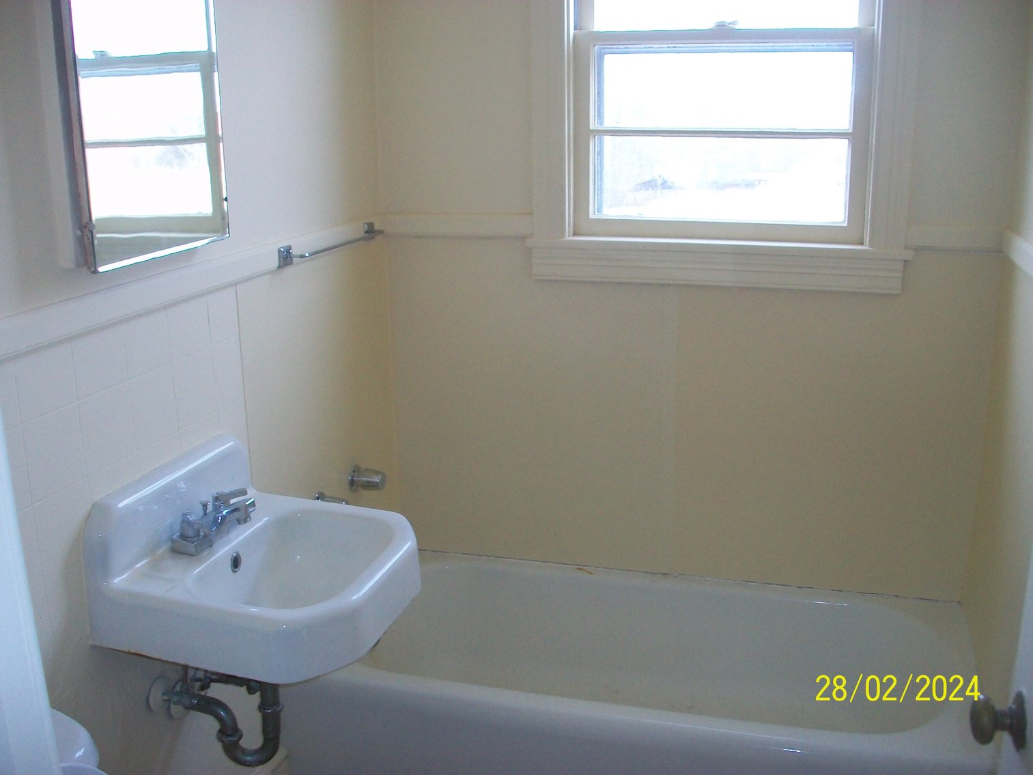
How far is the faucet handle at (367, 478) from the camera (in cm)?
258.7
